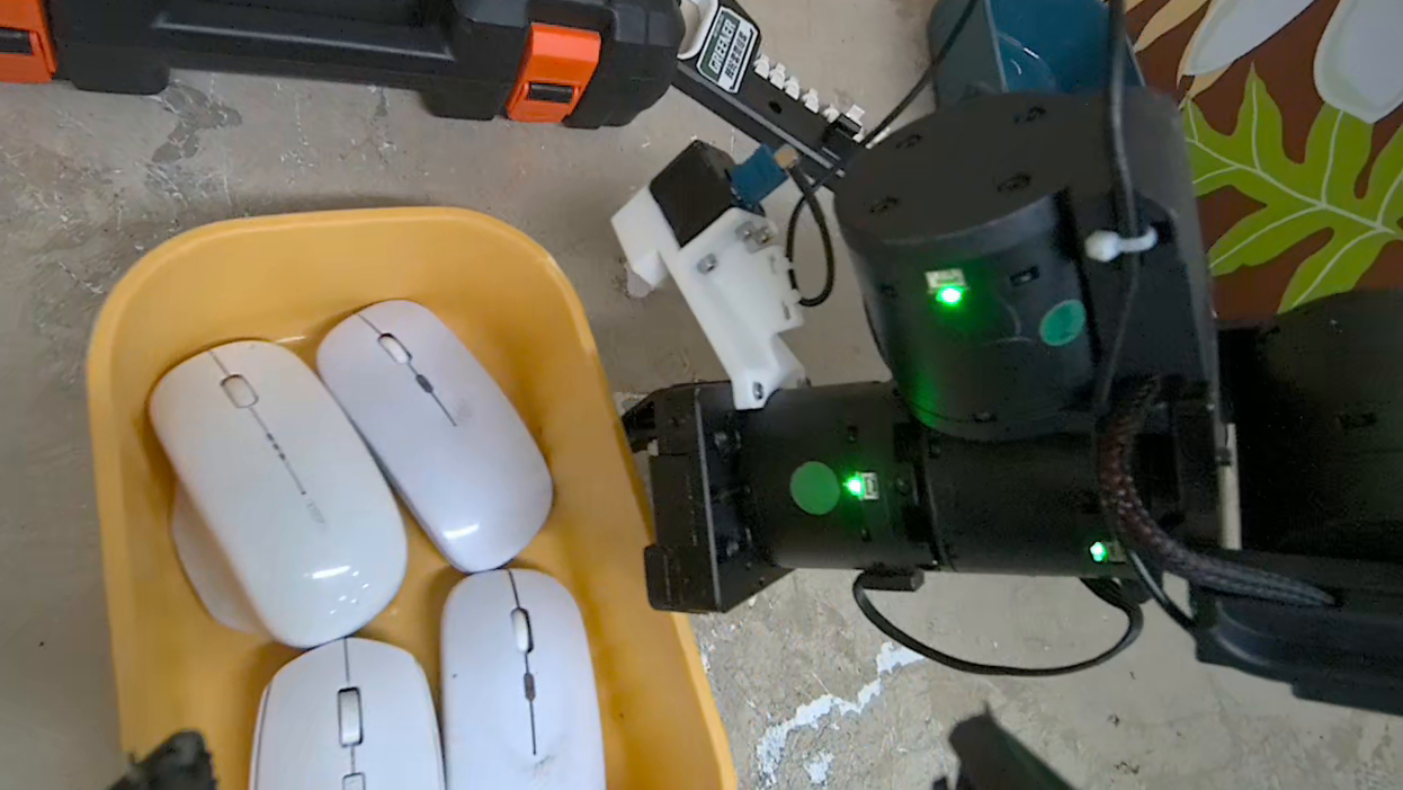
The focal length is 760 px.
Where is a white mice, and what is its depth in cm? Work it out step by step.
Location: (517, 677)
Endpoints: (446, 761), (603, 756)
Size in the image = sqrt((603 - 446)^2 + (761 - 756)^2) = 157 px
True size: about 5.0 cm
Distance = focal length * true size / size in the image = 760 * 5.0 / 157 = 24.2 cm
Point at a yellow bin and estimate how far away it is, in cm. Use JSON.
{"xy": [255, 278], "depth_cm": 27.1}
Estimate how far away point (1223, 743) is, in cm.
42.8
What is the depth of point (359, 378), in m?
0.275
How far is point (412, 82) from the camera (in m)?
0.352
